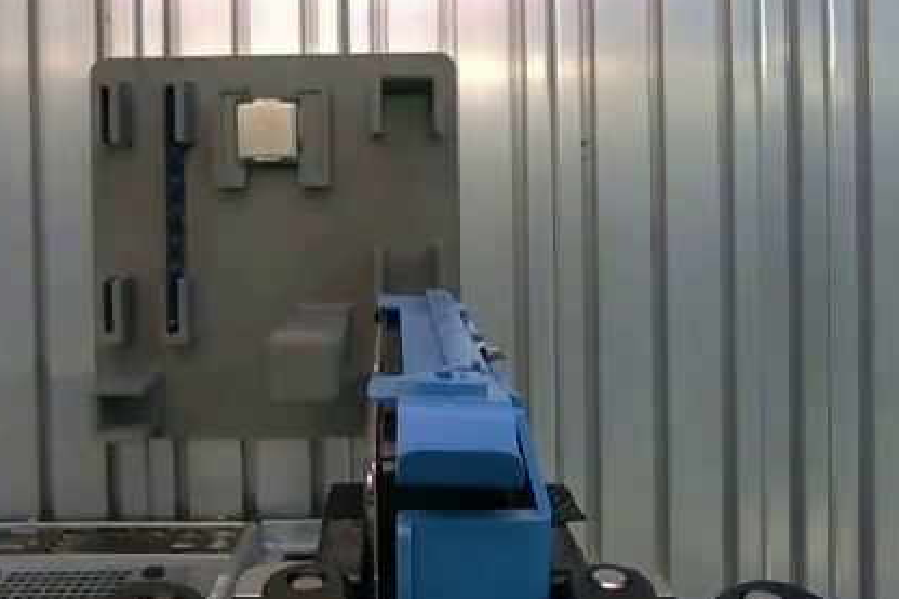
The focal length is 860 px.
- What's the small silver chip's width? Tell me briefly.
- About 3 cm across.
- Tell me how far into the scene the small silver chip sits, measured from the camera. Tell me briefly.
- 47 cm.
